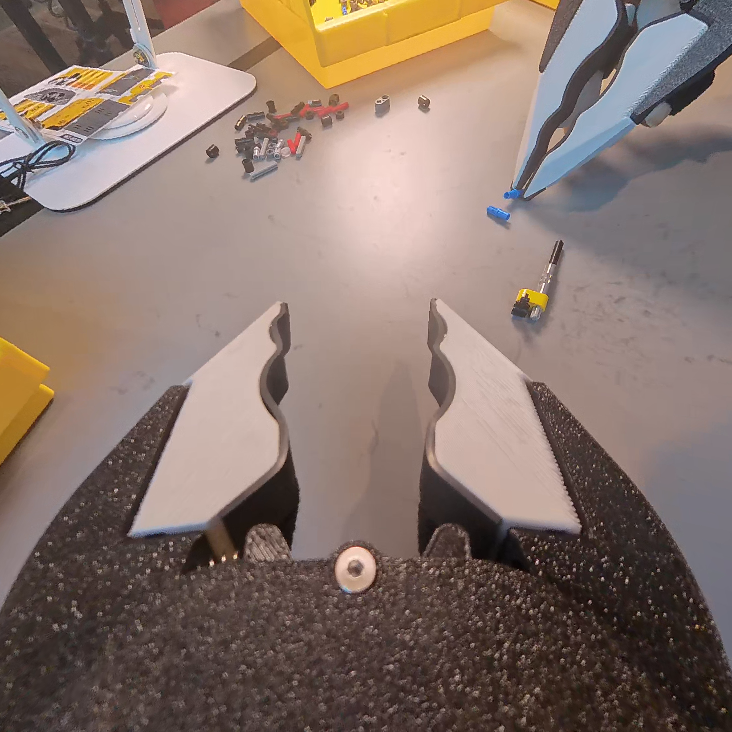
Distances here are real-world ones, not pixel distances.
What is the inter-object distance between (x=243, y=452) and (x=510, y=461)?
5.5cm

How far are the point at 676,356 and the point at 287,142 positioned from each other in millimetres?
304

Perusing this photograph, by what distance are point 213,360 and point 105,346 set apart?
16.1 cm

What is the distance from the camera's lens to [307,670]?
0.149 ft

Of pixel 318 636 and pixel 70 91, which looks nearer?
pixel 318 636

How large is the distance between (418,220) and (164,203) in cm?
19.6

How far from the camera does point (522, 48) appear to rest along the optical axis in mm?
322

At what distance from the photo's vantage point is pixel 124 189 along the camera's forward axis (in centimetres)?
28.2

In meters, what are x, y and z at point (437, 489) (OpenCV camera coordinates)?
(0.015, 0.025, 0.075)

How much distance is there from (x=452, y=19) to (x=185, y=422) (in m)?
0.411

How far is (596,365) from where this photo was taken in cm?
18.0

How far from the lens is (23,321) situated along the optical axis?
9.03 inches

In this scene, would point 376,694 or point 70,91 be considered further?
point 70,91

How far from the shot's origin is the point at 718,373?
172mm

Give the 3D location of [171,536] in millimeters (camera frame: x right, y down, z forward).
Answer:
(-33, 28, 62)

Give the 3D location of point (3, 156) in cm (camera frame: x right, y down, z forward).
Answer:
(-33.1, -19.3, 31.5)

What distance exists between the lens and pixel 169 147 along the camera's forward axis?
0.299 metres

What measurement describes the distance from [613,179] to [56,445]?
14.63 inches

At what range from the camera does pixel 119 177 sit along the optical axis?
284 millimetres

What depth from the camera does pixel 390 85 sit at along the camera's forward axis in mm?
315
